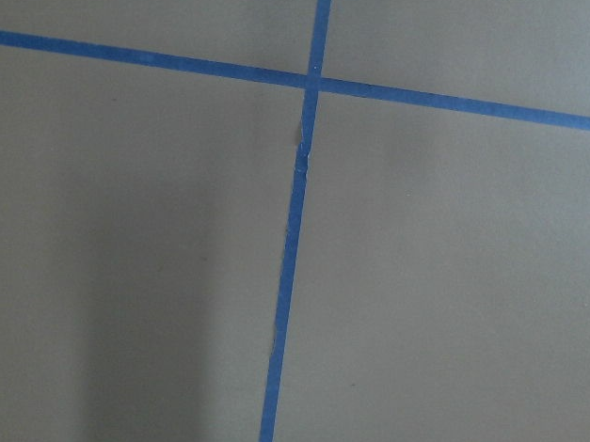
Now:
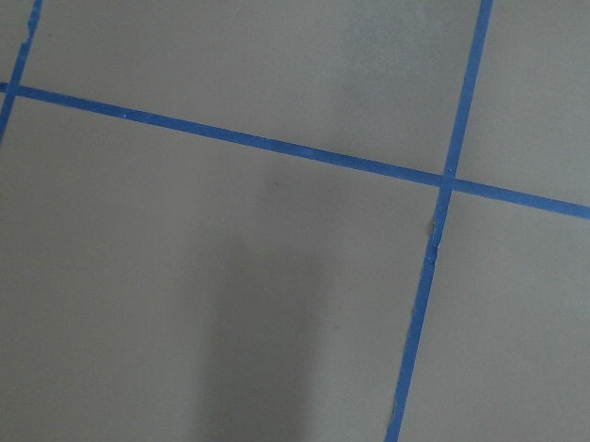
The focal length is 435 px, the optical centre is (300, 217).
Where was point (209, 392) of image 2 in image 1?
[65, 348]
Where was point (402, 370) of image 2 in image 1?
[280, 294]
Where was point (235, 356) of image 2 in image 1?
[90, 305]
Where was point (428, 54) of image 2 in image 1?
out of view
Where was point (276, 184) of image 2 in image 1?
[113, 100]
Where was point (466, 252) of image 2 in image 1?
[338, 159]
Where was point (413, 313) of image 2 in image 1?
[287, 232]
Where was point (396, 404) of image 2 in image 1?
[277, 331]
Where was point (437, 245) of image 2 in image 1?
[306, 155]
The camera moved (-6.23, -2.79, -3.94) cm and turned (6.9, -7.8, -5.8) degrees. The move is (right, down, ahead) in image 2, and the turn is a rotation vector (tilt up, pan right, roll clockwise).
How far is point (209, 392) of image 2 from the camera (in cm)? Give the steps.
Match in image 1: (65, 348)
Lens distortion: small
With the camera's turn undone = (65, 348) rotated by (-6.9, 7.8, 5.8) degrees = (115, 376)
Parallax in x = 115 - 209 = -94 px
Pixels from centre = 115 - 300 = -185 px
Depth = (focal length * move right - pixels from centre * move ahead) / parallax = (435 * (-6.23) - (-185) * (-3.94)) / (-94) = (-2710.05 - 728.9) / (-94) = -3438.95 / (-94) = 36.6 cm
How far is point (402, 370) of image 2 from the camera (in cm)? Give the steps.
Match in image 1: (280, 294)
Lens distortion: small
With the camera's turn undone = (280, 294) rotated by (-6.9, 7.8, 5.8) degrees = (329, 350)
Parallax in x = 329 - 402 = -73 px
Pixels from centre = 329 - 300 = 29 px
Depth = (focal length * move right - pixels from centre * move ahead) / parallax = (435 * (-6.23) - 29 * (-3.94)) / (-73) = (-2710.05 - (-114.26)) / (-73) = -2595.79 / (-73) = 35.6 cm
